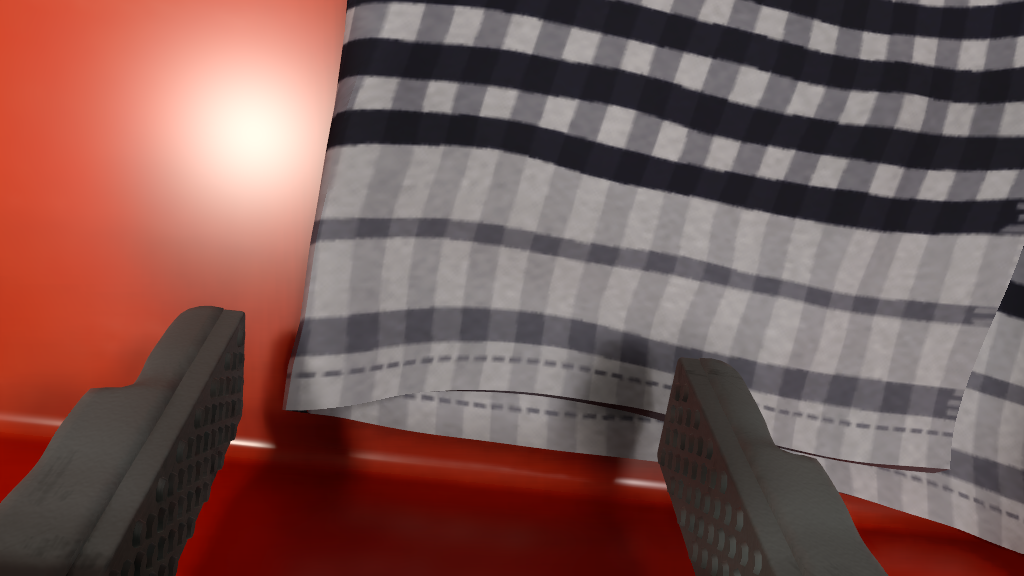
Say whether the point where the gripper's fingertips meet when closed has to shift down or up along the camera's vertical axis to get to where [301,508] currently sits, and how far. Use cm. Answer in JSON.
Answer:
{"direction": "down", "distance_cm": 2.5}

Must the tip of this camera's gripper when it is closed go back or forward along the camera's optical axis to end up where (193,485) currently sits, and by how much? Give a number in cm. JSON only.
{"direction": "back", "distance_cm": 3.1}

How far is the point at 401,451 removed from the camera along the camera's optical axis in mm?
201

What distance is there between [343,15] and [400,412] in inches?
3.23

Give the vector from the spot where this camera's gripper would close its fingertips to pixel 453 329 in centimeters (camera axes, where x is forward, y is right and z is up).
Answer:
(3.1, -0.3, 0.8)

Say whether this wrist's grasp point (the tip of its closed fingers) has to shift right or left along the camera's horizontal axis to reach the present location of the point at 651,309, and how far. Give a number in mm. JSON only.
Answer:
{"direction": "right", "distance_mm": 37}

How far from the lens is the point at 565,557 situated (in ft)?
0.588

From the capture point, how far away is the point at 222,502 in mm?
181

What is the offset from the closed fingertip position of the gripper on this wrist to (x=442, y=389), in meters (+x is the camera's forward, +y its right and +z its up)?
(0.029, -0.005, -0.004)

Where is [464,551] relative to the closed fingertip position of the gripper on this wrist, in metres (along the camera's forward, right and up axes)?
(0.013, 0.000, -0.032)

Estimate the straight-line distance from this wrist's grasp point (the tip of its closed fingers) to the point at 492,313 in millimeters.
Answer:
35

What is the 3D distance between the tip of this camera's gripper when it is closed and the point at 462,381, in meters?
0.030

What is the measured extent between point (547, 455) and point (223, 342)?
8.3 cm

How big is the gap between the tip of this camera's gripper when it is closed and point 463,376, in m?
0.030

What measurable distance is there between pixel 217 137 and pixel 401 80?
0.041 metres

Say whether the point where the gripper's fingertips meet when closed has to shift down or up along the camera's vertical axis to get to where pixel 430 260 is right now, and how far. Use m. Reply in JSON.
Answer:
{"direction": "up", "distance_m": 0.022}

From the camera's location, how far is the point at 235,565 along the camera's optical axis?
16.2 centimetres

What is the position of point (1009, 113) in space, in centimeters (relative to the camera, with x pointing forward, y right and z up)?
(20.0, 10.3, 3.6)

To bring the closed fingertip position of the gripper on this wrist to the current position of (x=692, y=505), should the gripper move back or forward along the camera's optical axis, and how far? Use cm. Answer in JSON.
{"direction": "back", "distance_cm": 2.1}

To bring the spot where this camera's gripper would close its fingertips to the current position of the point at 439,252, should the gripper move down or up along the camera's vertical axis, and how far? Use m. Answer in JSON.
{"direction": "up", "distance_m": 0.024}
